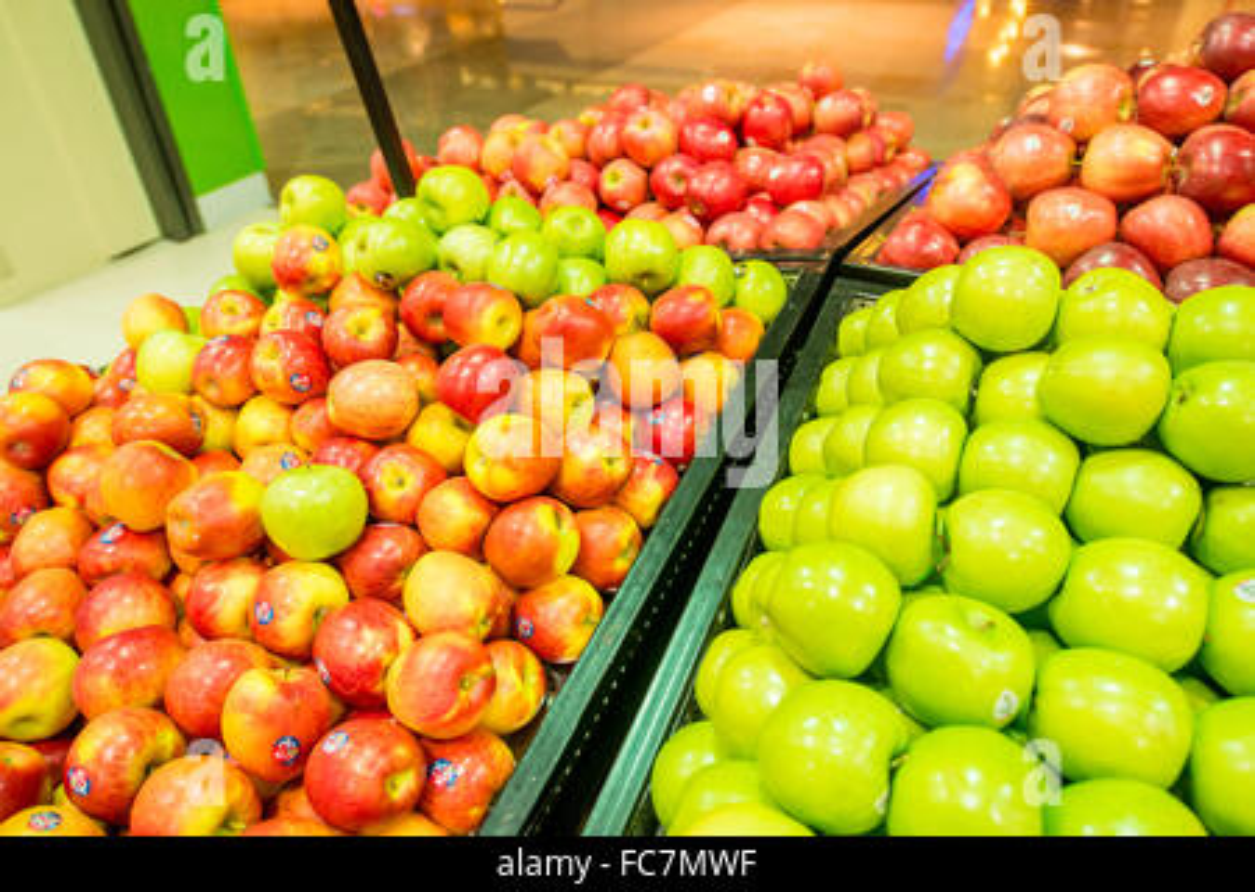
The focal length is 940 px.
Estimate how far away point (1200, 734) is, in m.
0.471
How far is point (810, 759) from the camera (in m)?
0.458
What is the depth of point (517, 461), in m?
0.649
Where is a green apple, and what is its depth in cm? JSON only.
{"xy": [1111, 717], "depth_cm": 46.2}
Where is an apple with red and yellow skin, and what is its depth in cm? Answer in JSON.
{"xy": [196, 798], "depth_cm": 51.8}
